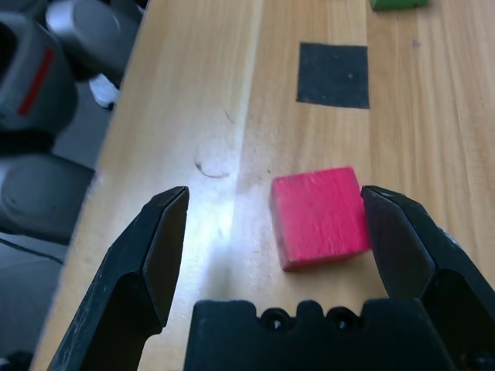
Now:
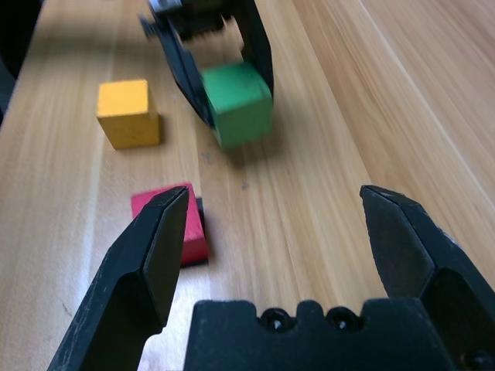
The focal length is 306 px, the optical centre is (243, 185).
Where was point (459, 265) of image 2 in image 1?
on the gripper
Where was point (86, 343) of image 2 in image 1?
on the gripper
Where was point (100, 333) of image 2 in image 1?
on the gripper
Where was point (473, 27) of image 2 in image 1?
out of view
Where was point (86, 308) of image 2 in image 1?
on the gripper
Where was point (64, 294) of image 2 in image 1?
[226, 107]
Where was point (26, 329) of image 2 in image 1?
[192, 127]
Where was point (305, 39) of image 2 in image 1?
out of view
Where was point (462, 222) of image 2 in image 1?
out of view
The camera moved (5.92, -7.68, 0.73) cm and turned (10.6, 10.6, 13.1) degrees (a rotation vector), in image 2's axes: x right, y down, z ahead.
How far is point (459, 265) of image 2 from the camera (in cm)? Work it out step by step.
In image 1: it moves with the camera, so can't triangulate
Estimated depth ~ 7.5 cm
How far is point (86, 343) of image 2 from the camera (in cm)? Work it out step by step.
In image 1: it moves with the camera, so can't triangulate
Estimated depth ~ 6.3 cm
